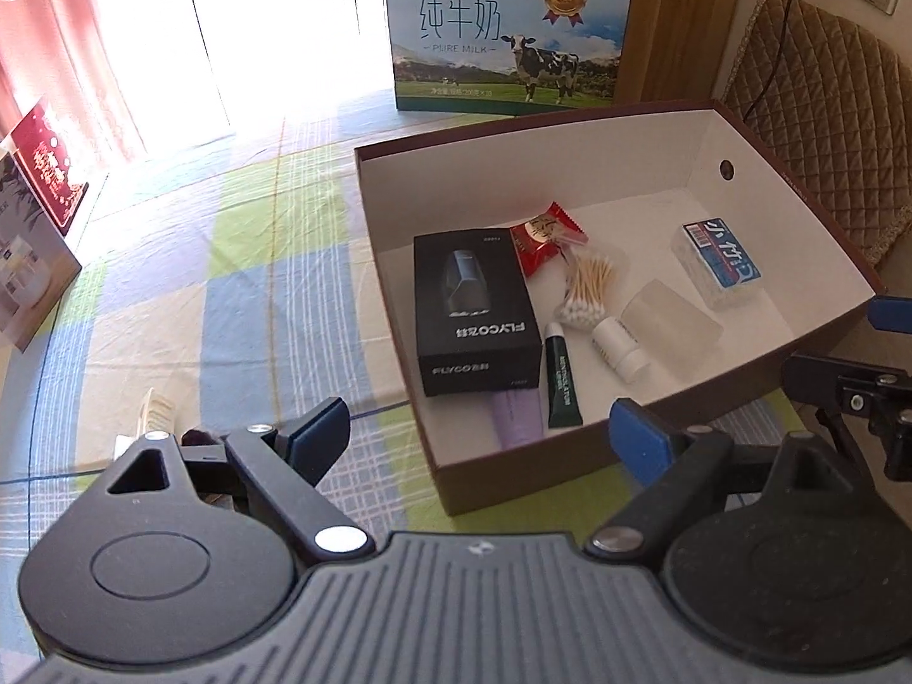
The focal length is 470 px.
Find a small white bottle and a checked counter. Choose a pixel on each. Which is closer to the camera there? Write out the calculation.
Small white bottle: at (620, 349), depth ≈ 33.9 cm
Checked counter: at (224, 299), depth ≈ 39.3 cm
Depths: 33.9 < 39.3
Closer: small white bottle
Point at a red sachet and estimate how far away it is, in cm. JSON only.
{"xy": [544, 239], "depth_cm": 40.0}
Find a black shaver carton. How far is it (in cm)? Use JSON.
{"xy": [471, 311], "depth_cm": 31.6}
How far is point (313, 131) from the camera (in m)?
0.555
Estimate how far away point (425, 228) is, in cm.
41.9
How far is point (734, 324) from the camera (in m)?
0.377
